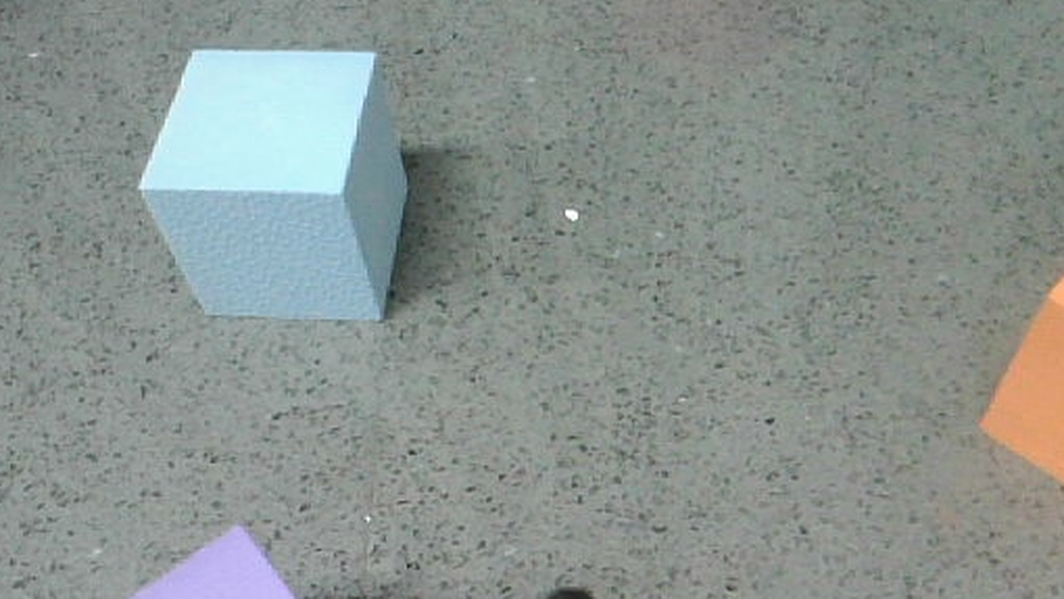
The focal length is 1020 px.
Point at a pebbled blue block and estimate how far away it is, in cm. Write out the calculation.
Pixel: (276, 188)
Edges: (271, 316), (275, 53)
Size in the image = sqrt((275 - 271)^2 + (316 - 53)^2) = 263 px
True size ≈ 8.3 cm
Depth = focal length * true size / size in the image = 1020 * 8.3 / 263 = 32.2 cm
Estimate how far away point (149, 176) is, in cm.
29.9
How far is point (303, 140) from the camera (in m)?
0.304
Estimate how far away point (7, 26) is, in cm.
44.1
